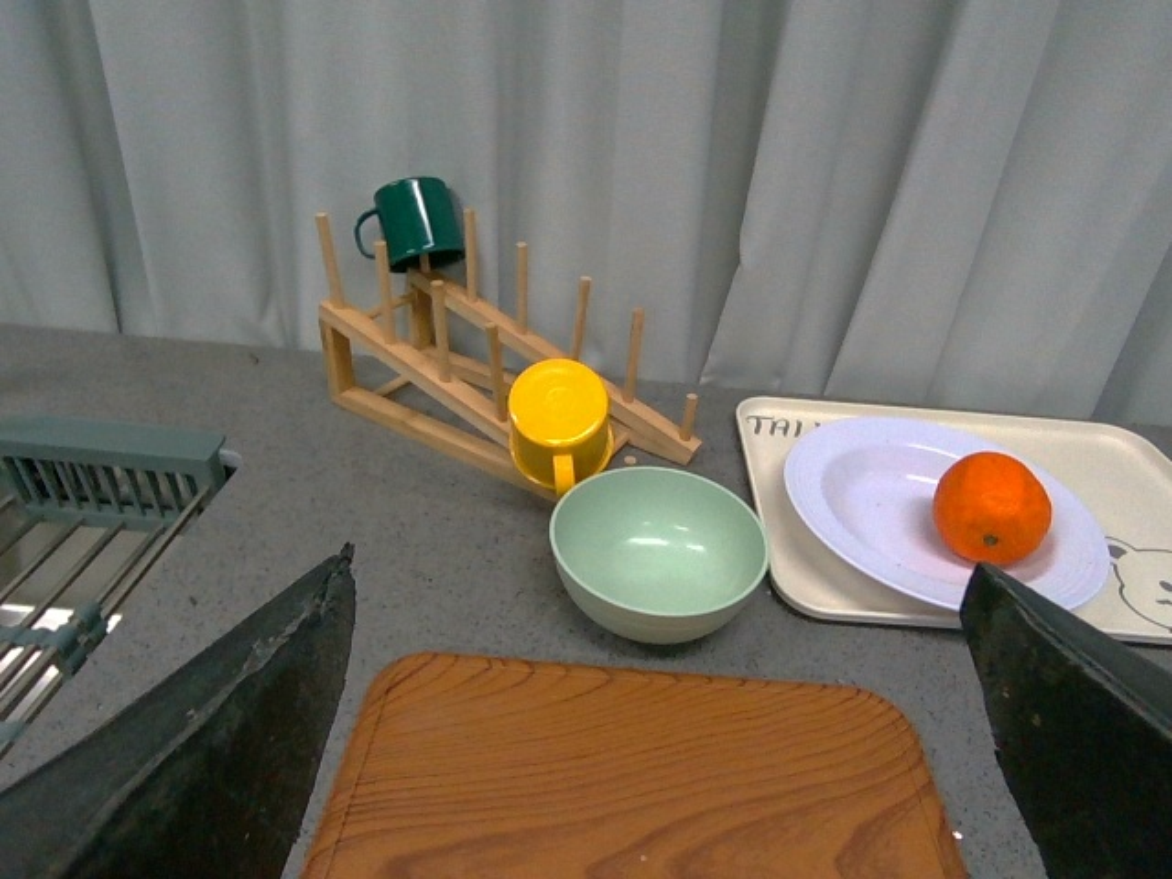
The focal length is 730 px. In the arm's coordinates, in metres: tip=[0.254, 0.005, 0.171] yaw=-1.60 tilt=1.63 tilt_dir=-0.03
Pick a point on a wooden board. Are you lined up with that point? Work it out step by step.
Wooden board: at (486, 768)
Going straight down, the gripper lands: below the image
Gap right in the image ≈ -0.053 m
Gap up in the image ≈ 0.177 m
Image right, in the arm's axes = (cos(yaw), sin(yaw)) = (cos(-1.60), sin(-1.60)) = (-0.029, -1.000)
Image up, in the arm's axes = (-sin(yaw), cos(yaw)) = (1.000, -0.029)
Move = gap right × image right + gap up × image up = -0.053 × (-0.029, -1.000) + 0.177 × (1.000, -0.029) = (0.179, 0.048) m
Target = tip + move = (0.254, 0.005) + (0.179, 0.048) = (0.433, 0.053) m
Length of the move = √(0.179² + 0.048²) = 0.185 m
Lined up (within 0.02 m)? 0.185 ≥ 0.02, so no
